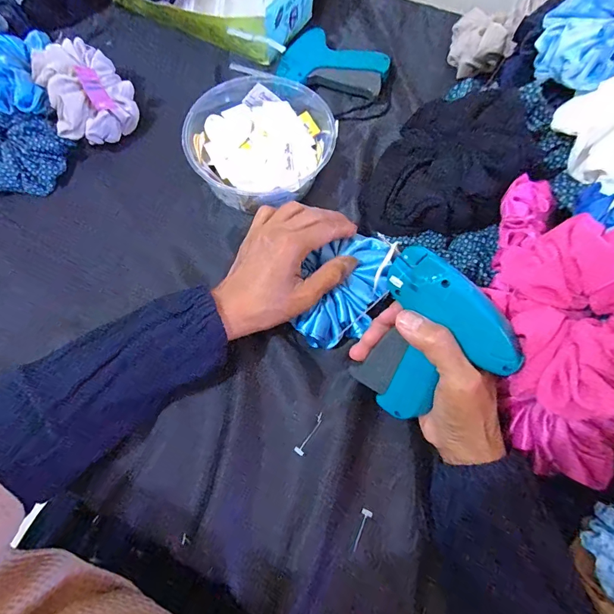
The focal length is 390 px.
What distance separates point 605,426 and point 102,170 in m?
0.494

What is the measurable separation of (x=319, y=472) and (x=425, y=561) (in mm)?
98

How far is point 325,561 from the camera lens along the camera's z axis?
0.295m

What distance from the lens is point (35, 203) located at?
0.387 m

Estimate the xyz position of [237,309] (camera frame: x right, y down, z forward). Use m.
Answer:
(-0.057, 0.002, 0.303)

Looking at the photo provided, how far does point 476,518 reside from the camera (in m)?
0.303

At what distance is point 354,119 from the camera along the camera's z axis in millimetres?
450

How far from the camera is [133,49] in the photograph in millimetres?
473

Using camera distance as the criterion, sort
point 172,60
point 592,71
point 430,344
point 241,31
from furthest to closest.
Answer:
point 172,60, point 241,31, point 592,71, point 430,344

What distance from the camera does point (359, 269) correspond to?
351 mm

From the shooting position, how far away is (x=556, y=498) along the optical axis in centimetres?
28.7

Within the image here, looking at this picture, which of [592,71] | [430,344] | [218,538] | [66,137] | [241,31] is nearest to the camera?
[430,344]

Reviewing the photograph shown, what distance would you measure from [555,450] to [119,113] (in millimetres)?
496

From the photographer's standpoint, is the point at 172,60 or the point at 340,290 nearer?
the point at 340,290

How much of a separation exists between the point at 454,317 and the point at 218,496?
0.727 ft

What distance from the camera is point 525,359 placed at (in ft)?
0.858

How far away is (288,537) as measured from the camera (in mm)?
295

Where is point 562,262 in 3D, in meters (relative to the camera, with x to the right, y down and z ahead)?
(0.156, -0.028, 0.256)

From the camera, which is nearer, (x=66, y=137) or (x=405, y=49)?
(x=66, y=137)

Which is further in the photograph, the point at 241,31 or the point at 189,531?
the point at 241,31

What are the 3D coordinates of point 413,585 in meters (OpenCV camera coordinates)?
(0.076, 0.205, 0.296)

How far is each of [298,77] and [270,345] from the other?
31.8 cm

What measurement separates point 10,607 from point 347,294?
0.321m
